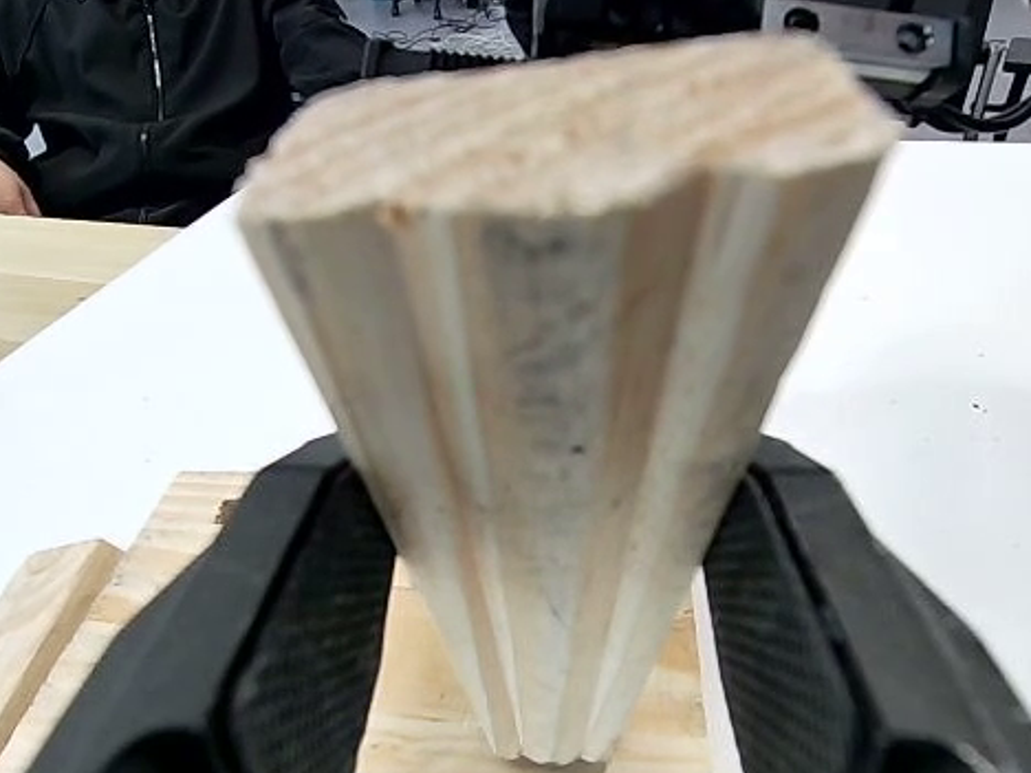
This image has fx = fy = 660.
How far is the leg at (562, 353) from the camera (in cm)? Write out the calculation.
Physical size: about 5.5 cm
Edges: (239, 204), (757, 443)
Size in the image = sqrt((757 - 239)^2 + (443 - 204)^2) = 570 px
Distance = focal length * physical size / size in the image = 660 * 5.5 / 570 = 6.4 cm
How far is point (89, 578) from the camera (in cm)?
27.0
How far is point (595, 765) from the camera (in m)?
0.144
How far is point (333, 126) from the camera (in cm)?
5.9
